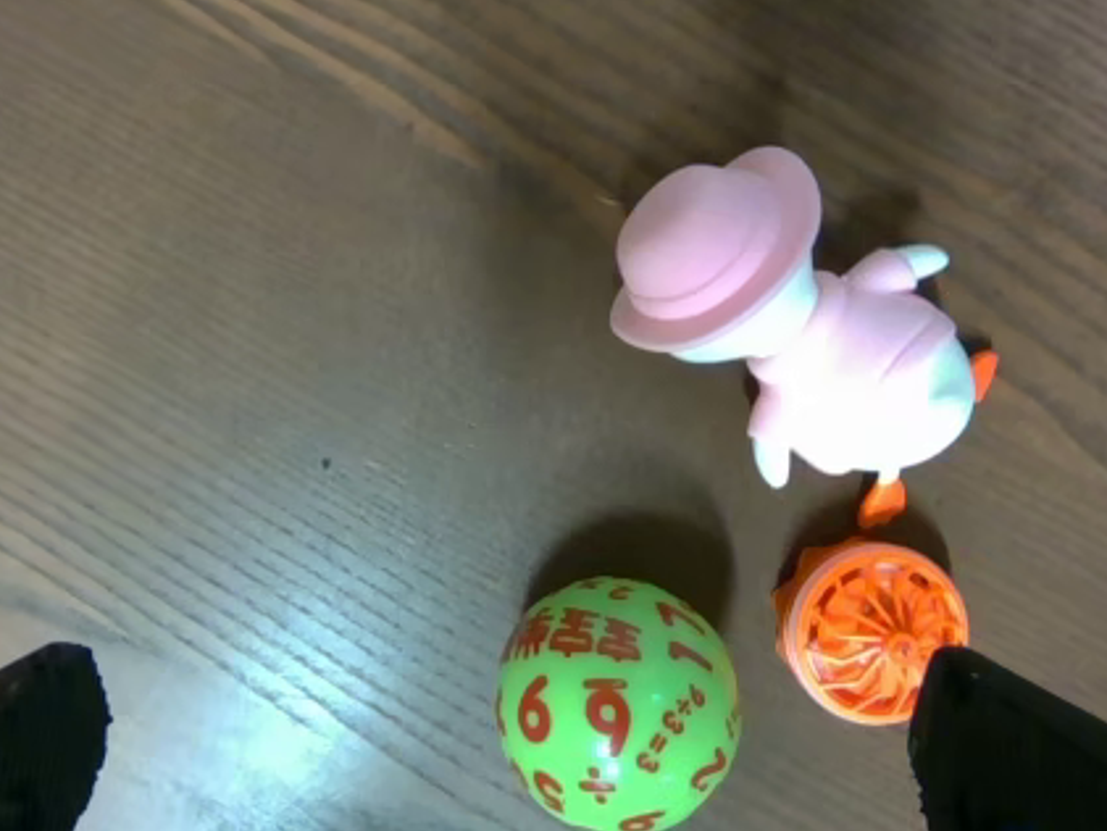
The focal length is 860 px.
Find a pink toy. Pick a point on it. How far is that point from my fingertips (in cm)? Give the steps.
Where the fingertips would meet: pixel (480, 691), depth ~ 9.5 cm
Pink toy: pixel (874, 385), depth ~ 22.2 cm
Ahead = object depth - fingertip depth = 22.2 - 9.5 = 12.7 cm
Right of the fingertips ~ 10.1 cm
Down from the fingertips ~ -3.5 cm
Distance = sqrt(ahead**2 + right**2 + down**2) = sqrt(12.7**2 + 10.1**2 + (-3.5)**2) = 16.6 cm
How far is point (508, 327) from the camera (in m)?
0.27
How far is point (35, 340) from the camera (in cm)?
27.1
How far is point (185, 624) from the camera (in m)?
0.27
